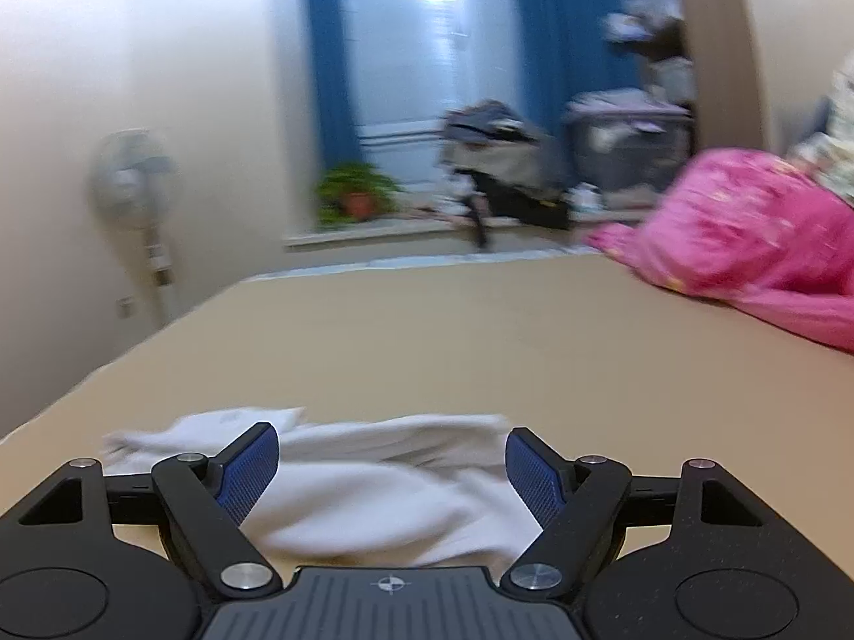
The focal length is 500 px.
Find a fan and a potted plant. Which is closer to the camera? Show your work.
Fan: at (132, 176), depth ≈ 177.6 cm
Potted plant: at (351, 191), depth ≈ 239.1 cm
Depths: 177.6 < 239.1
Closer: fan
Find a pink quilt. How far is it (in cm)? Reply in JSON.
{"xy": [745, 232], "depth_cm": 82.2}
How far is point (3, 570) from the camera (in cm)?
4.6
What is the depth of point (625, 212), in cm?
188.9
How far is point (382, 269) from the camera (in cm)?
153.0
